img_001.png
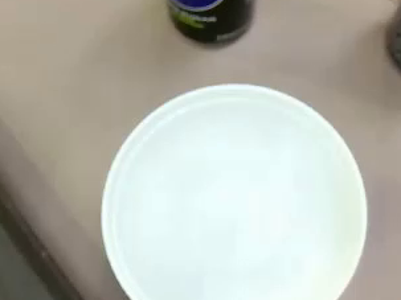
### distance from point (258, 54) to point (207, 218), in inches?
about 4.3 inches

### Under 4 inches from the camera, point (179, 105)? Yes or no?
no

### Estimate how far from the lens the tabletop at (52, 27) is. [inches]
about 11.1 inches

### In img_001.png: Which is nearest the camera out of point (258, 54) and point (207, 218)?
point (207, 218)

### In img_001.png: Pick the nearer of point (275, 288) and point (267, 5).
point (275, 288)

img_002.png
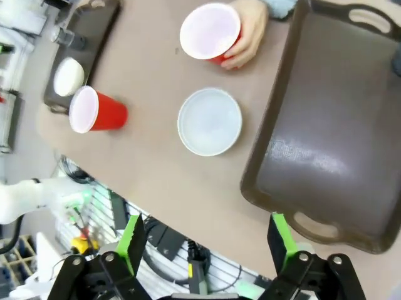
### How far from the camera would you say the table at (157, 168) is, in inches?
about 18.3 inches

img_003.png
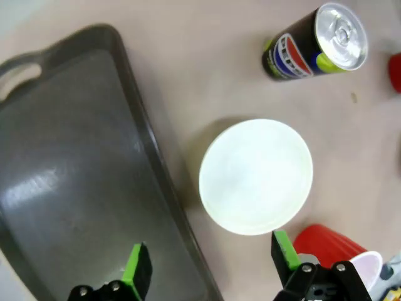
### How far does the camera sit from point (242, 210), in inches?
about 8.5 inches

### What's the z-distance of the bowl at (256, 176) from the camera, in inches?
about 8.6 inches

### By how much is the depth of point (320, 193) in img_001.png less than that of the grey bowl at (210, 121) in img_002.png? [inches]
8.0 inches

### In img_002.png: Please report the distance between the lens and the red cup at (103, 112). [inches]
about 16.6 inches

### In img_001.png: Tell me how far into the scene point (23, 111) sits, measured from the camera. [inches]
about 10.5 inches

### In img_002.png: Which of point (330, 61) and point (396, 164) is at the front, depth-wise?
point (396, 164)

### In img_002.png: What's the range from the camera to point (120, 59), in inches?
about 20.6 inches

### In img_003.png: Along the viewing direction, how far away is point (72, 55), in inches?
about 7.8 inches

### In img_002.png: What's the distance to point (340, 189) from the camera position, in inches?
about 12.3 inches

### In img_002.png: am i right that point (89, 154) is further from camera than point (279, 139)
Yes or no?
yes

